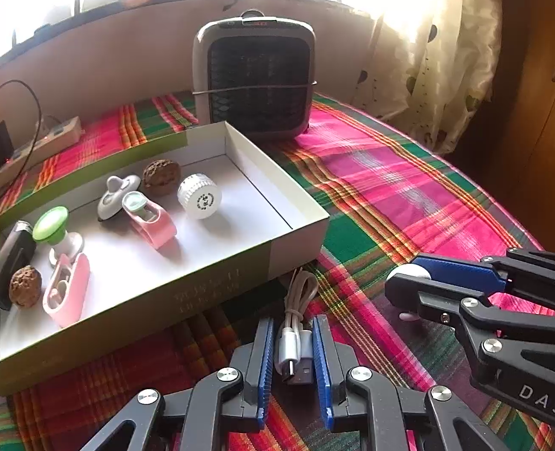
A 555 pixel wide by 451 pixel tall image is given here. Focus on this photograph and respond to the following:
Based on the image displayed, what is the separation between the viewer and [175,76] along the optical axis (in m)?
0.425

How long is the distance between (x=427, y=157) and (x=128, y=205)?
337 millimetres

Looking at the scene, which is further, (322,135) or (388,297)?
(322,135)

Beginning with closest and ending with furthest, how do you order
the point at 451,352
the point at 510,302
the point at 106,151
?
the point at 451,352, the point at 510,302, the point at 106,151

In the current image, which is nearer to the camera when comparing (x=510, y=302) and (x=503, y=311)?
(x=503, y=311)

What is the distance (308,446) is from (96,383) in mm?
111

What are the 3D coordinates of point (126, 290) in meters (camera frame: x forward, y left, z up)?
(0.135, 0.090, -0.036)

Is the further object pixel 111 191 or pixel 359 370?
pixel 111 191

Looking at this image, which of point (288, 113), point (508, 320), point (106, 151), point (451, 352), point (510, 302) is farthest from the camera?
point (106, 151)

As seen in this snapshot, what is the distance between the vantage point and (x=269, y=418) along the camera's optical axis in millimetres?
94

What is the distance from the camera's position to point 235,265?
119mm

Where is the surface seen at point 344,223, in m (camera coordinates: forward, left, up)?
(0.189, -0.049, 0.002)

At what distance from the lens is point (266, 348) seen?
0.091m

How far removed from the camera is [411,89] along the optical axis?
1.845ft

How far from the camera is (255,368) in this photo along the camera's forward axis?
78mm

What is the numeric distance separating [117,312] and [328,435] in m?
0.108

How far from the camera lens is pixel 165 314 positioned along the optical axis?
0.365 feet

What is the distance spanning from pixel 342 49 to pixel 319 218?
62.2 cm

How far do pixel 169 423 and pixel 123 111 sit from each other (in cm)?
47.7

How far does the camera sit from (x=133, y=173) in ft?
0.657

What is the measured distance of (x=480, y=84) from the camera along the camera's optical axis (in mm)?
494

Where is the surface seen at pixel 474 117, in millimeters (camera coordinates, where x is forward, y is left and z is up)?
(635, -635, 382)

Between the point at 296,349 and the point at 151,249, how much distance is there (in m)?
0.114
